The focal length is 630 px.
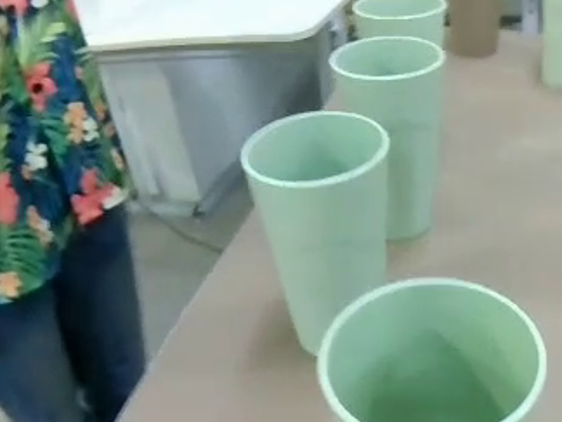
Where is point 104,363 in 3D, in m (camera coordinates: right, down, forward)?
(-0.285, 0.233, 0.955)

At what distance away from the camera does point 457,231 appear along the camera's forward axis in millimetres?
541

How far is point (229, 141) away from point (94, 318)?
5.572ft

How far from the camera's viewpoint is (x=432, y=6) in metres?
0.596

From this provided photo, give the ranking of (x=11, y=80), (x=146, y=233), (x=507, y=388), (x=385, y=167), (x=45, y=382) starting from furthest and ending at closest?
(x=146, y=233), (x=45, y=382), (x=11, y=80), (x=385, y=167), (x=507, y=388)

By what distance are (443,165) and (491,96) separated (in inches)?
7.02

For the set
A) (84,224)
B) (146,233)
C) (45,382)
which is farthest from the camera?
(146,233)

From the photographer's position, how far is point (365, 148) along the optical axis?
0.398 metres

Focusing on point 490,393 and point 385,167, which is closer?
point 490,393

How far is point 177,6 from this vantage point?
135.6cm

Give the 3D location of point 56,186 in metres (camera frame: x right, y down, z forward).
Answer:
(-0.262, -0.033, 0.703)

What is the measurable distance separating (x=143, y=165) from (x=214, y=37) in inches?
53.37

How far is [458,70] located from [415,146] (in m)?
0.391

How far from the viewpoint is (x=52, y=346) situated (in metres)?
0.806

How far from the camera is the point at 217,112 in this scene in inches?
95.63

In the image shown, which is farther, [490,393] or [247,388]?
[247,388]

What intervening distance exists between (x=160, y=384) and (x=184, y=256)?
170.0 centimetres

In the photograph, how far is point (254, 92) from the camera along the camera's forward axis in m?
2.648

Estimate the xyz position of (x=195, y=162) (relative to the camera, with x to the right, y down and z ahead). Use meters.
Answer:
(-0.324, -0.184, 2.345)

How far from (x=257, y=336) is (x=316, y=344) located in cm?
6.2

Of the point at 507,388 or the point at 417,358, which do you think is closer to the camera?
the point at 507,388

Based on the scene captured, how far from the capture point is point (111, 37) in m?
1.252

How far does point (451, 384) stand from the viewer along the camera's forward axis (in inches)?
11.22
